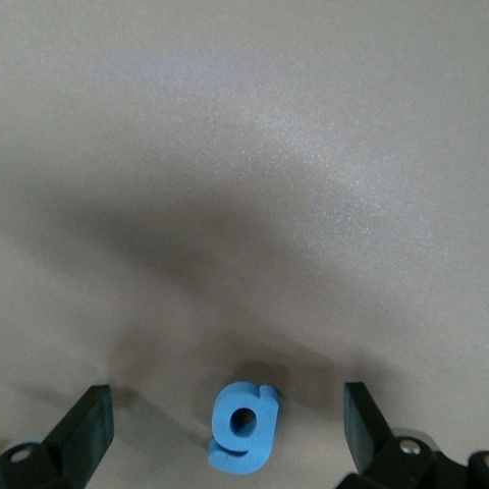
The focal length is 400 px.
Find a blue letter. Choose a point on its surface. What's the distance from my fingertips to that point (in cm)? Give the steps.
Where the fingertips would meet: pixel (228, 389), depth ≈ 16.4 cm
Blue letter: pixel (245, 417), depth ≈ 15.0 cm
Ahead = object depth - fingertip depth = 15.0 - 16.4 = -1.4 cm
Right of the fingertips ≈ 0.7 cm
Down from the fingertips ≈ 0.6 cm
Total distance = √(ahead² + right² + down²) = √((-1.4)² + 0.7² + 0.6²) = 1.7 cm
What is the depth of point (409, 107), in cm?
13.6
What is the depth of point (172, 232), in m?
0.140
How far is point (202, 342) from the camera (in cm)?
14.5
